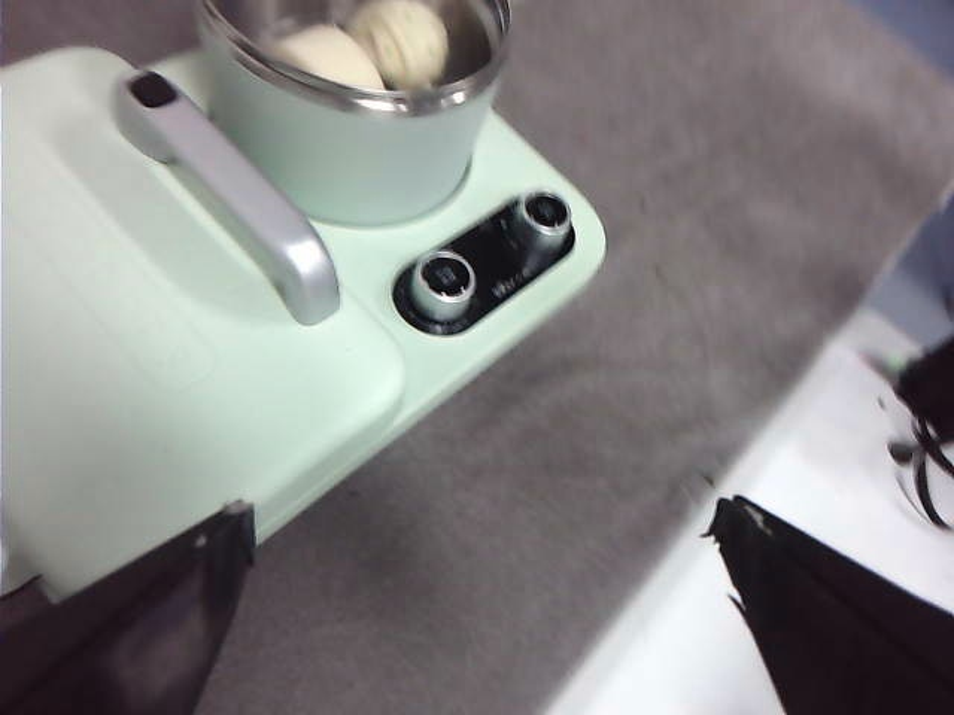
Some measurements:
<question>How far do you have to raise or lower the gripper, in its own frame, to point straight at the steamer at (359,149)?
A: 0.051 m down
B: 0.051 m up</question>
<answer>B</answer>
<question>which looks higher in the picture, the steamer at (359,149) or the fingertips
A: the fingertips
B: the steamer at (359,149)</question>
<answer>B</answer>
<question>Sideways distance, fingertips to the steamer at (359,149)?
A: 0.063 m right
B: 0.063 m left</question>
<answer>B</answer>
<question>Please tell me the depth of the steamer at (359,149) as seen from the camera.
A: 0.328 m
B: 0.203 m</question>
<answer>A</answer>
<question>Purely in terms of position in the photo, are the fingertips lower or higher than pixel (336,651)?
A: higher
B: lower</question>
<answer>A</answer>
